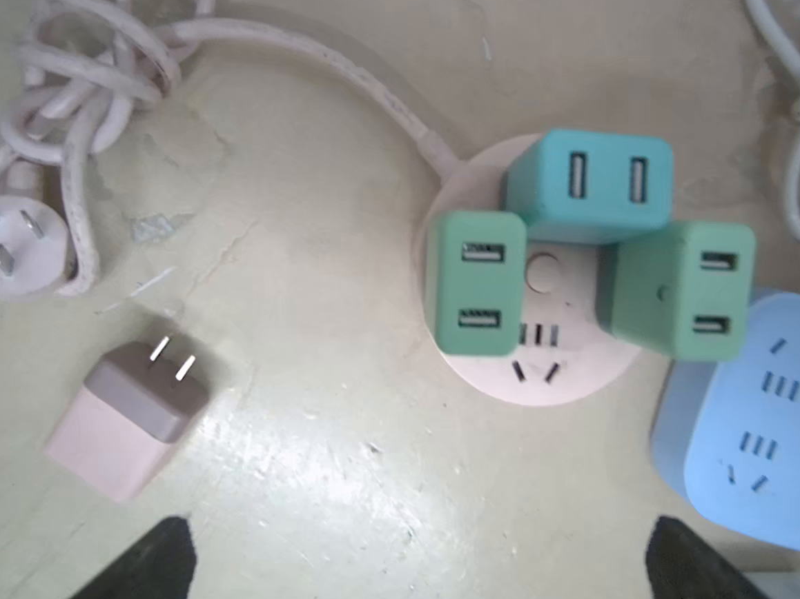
If you ran np.fliplr on the photo, which side would the teal adapter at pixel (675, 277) appear on, right or left? Left
Project the centers of the teal adapter and the green plug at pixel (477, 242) onto the image's horizontal axis. Which end of the resulting interval, left or right, comes from the green plug? Left
If the photo were flipped upside down, which of the green plug or the round power strip would end up nearer the top edge? The round power strip
Would shifting the gripper slightly leftward, as seen by the camera, bring it nearer to the round power strip? No
Gripper shoves the round power strip sideways, camera view: which way does it go, right or left? Right
